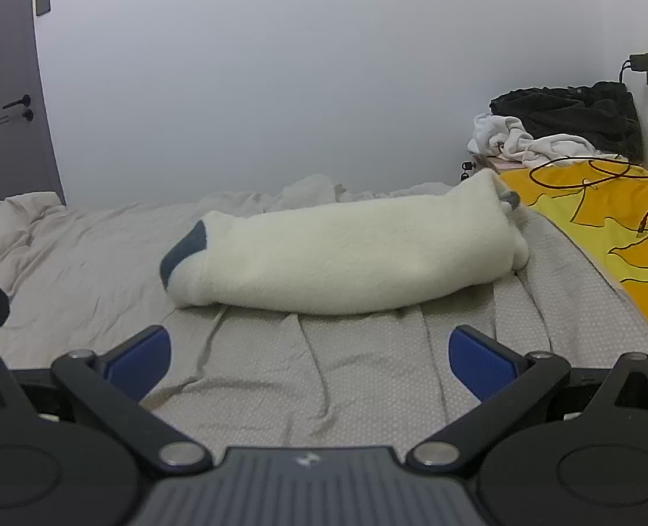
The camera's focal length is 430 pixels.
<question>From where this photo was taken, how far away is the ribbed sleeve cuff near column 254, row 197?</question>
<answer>can't see any ribbed sleeve cuff</answer>
<question>Any wrinkled grey sheet in view?</question>
<answer>yes</answer>
